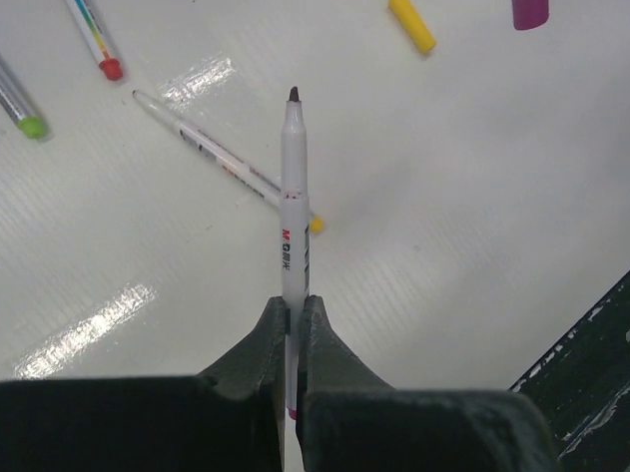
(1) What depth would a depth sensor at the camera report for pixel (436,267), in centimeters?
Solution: 26.2 centimeters
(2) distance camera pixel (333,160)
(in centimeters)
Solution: 24.6 centimeters
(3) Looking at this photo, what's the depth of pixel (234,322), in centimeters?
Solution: 22.7 centimeters
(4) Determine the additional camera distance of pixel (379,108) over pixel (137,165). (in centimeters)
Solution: 3.8 centimeters
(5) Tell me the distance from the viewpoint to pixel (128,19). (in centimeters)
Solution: 21.7 centimeters
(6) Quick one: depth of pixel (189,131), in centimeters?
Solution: 21.8 centimeters
